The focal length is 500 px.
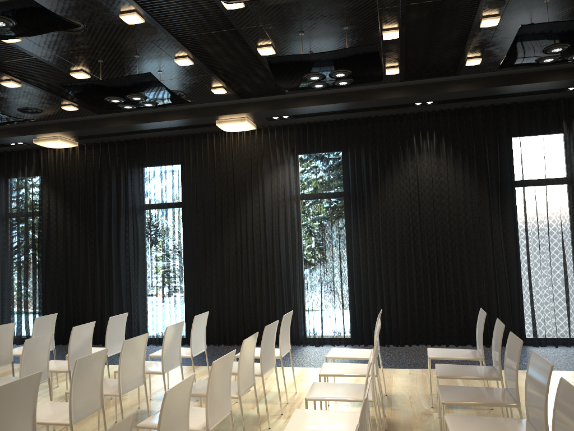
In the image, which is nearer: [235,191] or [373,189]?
[373,189]

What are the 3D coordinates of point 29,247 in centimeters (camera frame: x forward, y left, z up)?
(883, 456, -57)

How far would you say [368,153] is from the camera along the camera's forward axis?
761 cm

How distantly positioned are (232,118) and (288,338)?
3662 mm

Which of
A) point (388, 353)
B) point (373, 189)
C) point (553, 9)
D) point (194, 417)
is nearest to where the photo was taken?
point (194, 417)

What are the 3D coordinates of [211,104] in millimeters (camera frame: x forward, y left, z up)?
(7261, 1109, 1625)

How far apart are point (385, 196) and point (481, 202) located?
4.48 feet

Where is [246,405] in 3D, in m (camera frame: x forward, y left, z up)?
(4.93, 0.40, -1.88)

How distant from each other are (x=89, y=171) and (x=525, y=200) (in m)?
7.00

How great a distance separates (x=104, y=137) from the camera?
8432 millimetres

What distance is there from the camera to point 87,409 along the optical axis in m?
3.45

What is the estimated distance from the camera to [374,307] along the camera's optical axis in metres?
7.50

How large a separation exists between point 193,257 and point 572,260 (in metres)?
5.58

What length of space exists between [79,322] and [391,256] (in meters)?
5.43

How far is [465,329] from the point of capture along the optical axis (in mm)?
7231

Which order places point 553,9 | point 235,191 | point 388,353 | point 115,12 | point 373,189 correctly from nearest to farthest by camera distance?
point 115,12 < point 553,9 < point 388,353 < point 373,189 < point 235,191

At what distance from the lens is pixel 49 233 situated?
8677 mm

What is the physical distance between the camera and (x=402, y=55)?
5.66 metres

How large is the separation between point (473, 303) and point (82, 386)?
5.58 metres

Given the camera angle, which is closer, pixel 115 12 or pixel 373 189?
pixel 115 12

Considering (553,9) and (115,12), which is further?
(553,9)

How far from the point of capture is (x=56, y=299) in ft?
28.1

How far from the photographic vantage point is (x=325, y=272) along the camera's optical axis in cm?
772
